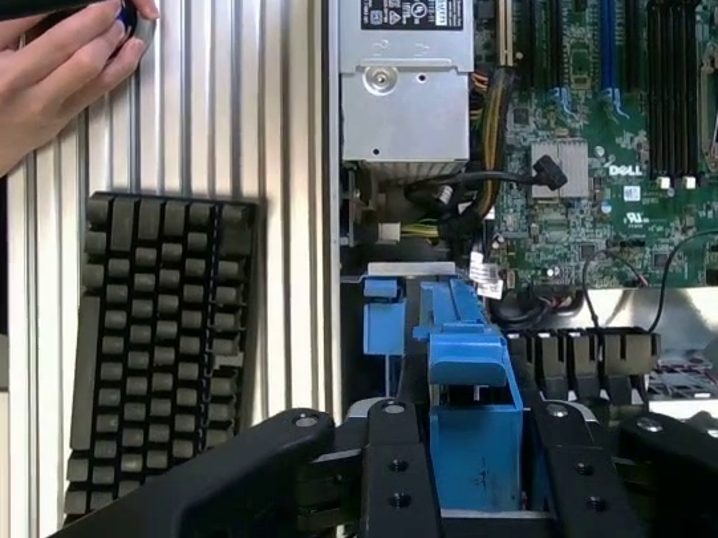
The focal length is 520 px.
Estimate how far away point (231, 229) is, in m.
0.392
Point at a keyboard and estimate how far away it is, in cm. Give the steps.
Pixel: (159, 340)
Edge pixels: (77, 355), (242, 368)
Size in the image = √((242 − 77)² + (368 − 355)²) = 166 px
Actual size ≈ 12.1 cm
Distance from the camera = focal length × actual size / size in the image = 520 × 12.1 / 166 = 37.9 cm
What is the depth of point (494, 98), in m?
0.323
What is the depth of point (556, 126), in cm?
41.1
